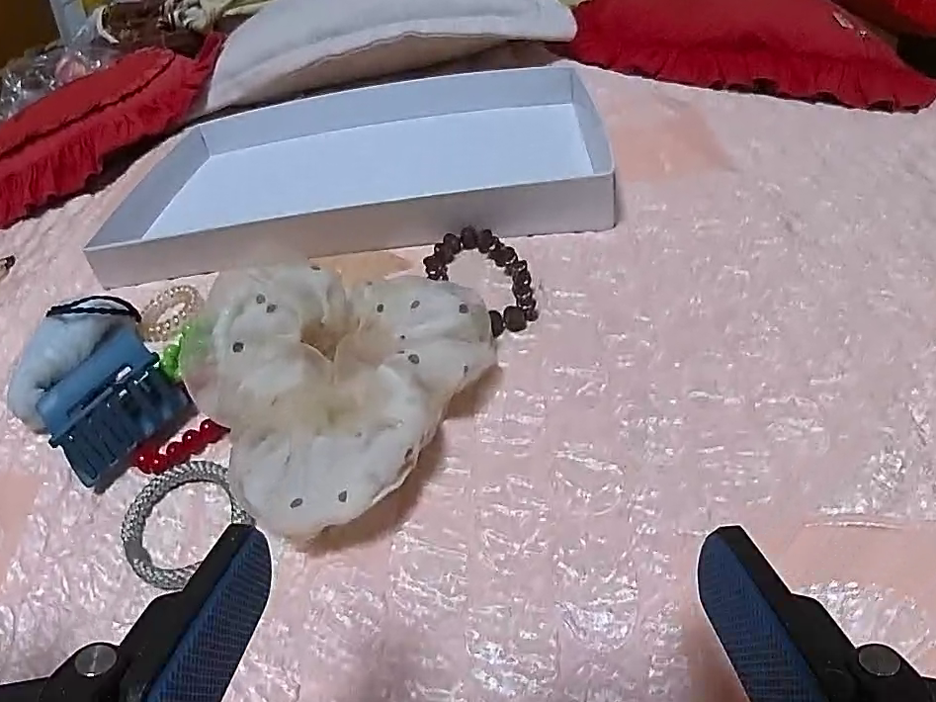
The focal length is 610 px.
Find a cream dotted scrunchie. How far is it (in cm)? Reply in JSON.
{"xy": [334, 382], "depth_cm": 21.9}
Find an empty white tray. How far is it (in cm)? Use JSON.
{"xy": [370, 229], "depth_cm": 32.1}
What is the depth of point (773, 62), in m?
0.449
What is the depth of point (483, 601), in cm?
17.9
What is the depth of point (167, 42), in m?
0.861
